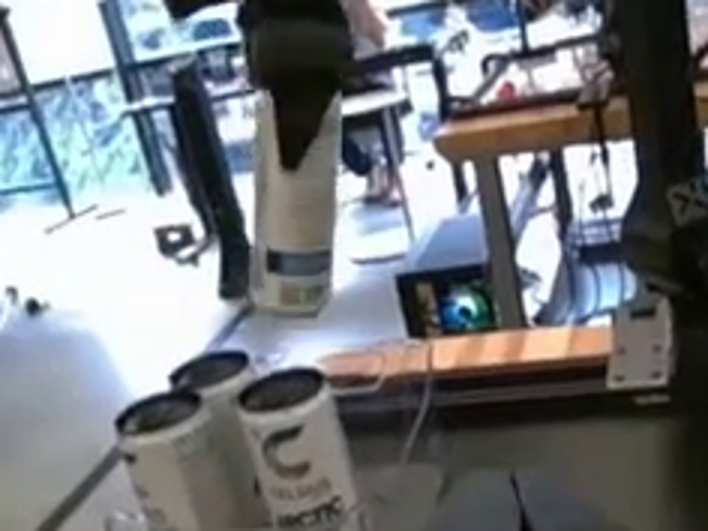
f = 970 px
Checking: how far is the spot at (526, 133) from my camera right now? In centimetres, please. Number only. 206.0
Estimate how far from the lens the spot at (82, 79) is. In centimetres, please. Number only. 459.6
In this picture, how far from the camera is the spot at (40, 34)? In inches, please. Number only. 179.4
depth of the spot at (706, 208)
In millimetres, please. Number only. 721
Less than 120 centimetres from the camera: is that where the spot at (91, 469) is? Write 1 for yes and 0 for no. 0
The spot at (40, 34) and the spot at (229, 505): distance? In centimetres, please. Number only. 433.0
